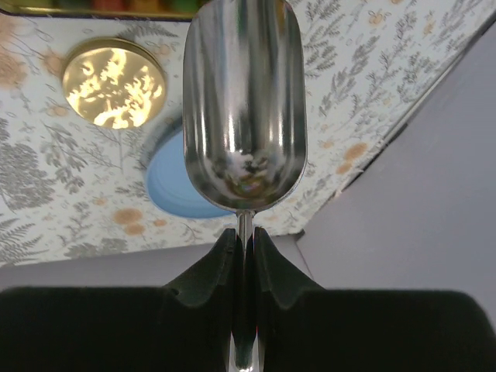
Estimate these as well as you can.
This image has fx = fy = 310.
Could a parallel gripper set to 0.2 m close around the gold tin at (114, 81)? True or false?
True.

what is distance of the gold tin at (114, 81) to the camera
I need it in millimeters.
250 mm.

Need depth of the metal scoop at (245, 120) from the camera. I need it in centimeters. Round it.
13 cm.

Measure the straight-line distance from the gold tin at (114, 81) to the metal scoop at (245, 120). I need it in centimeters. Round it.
17 cm.

